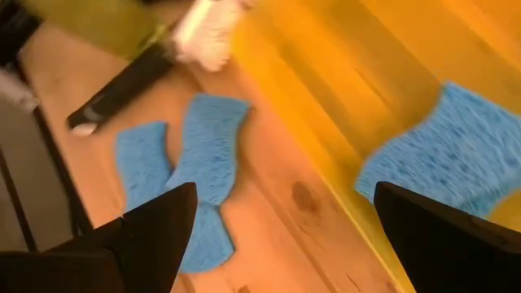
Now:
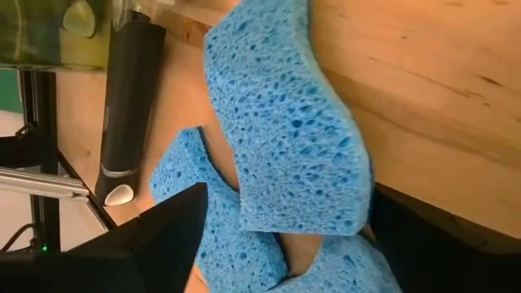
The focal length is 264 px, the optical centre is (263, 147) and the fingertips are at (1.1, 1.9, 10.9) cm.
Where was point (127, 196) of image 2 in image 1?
[89, 130]
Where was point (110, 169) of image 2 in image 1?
[92, 110]
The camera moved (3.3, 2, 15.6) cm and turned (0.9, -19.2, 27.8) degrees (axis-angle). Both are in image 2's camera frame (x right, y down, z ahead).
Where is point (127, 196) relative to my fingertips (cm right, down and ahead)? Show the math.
Match in image 1: (89, 130)
Lens distortion: small
Corrected for the turn = (89, 130) rotated by (-0.9, 19.2, -27.8) degrees = (204, 189)
Parallax in x = 204 − 127 = 77 px
Pixels from centre = 204 − 263 = -59 px
Depth = (focal length × move right − pixels from centre × move ahead) / parallax = (264 × 3.3 − (-59) × 15.6) / 77 = (871.2 − (-920.4)) / 77 = 1791.6 / 77 = 23.3 cm
Right of the camera ≈ -12.2 cm
Down from the camera ≈ 4.4 cm
From the fingertips = (right, down, depth) − fingertips = (-12.2, 4.4, 23.3) − (1.1, 1.9, 10.9) = (-13.3, 2.5, 12.4) cm
Would the fingertips close on that exact spot? no
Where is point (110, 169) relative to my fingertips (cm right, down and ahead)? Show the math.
Match in image 1: (92, 110)
Lens distortion: small
Corrected for the turn = (92, 110) rotated by (-0.9, 19.2, -27.8) degrees = (199, 172)
Parallax in x = 199 − 110 = 89 px
Pixels from centre = 199 − 263 = -64 px
Depth = (focal length × move right − pixels from centre × move ahead) / parallax = (264 × 3.3 − (-64) × 15.6) / 89 = (871.2 − (-998.4)) / 89 = 1869.6 / 89 = 21.0 cm
Right of the camera = (x − centre x) × depth / focal length = (110 − 263) × 21.0 / 264 = -12.2 cm
Down from the camera = (y − centre y) × depth / focal length = (169 − 147) × 21.0 / 264 = 1.8 cm
From the fingertips = (right, down, depth) − fingertips = (-12.2, 1.8, 21.0) − (1.1, 1.9, 10.9) = (-13.3, -0.1, 10.1) cm
Would the fingertips close on that exact spot? no
